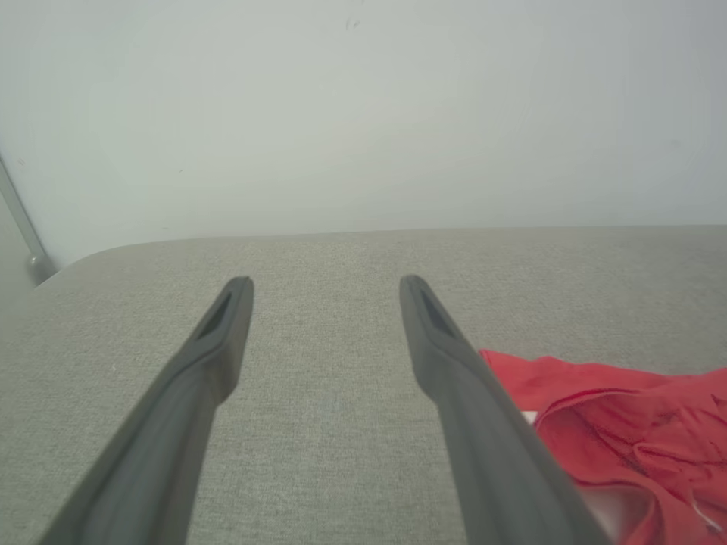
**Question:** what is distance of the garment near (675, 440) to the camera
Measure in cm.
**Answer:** The depth is 19.9 cm.

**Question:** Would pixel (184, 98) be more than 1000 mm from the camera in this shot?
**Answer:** no

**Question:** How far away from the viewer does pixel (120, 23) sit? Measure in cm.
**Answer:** That's 52.0 cm.

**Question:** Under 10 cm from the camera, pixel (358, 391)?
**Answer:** no

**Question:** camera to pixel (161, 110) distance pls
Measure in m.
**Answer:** About 0.593 m from the camera.

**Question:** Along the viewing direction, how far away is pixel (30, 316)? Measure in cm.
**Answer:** 35.4 cm, roughly.

